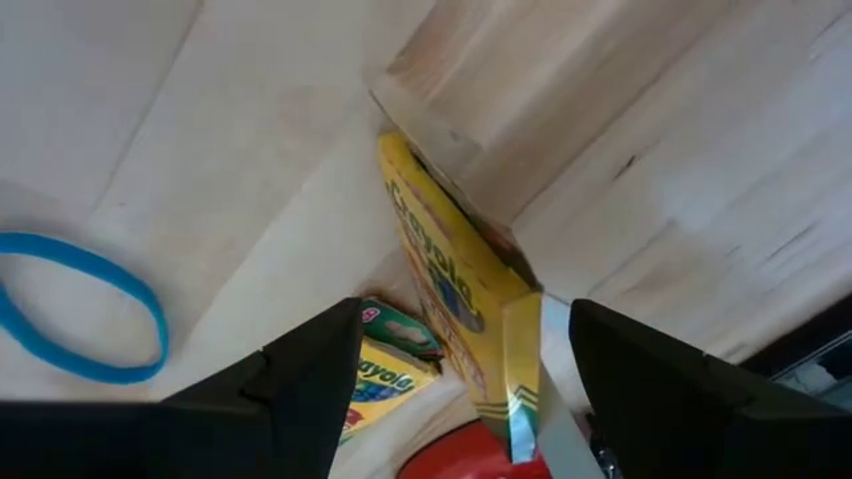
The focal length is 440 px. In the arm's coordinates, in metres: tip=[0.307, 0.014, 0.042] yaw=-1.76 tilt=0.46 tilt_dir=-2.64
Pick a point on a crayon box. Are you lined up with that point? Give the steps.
Crayon box: pixel (458, 313)
Going straight down, the gripper lands at: (469, 314)
Error right in the picture ≈ 0.000 m
Error up in the picture ≈ -0.008 m
Picture right, in the arm's axes = (cos(yaw), sin(yaw)) = (cos(-1.76), sin(-1.76)) = (-0.188, -0.982)
Picture up, in the arm's axes = (-sin(yaw), cos(yaw)) = (0.982, -0.188)
Move = error right * picture right + error up * picture up = 0.000 * (-0.188, -0.982) + (-0.008) * (0.982, -0.188) = (-0.008, 0.002) m
Target = tip + move = (0.307, 0.014) + (-0.008, 0.002) = (0.299, 0.016) m
Distance to move = sqrt((-0.008)^2 + 0.002^2) = 0.008 m
Lined up (within 0.02 m)? 0.008 < 0.02, so yes
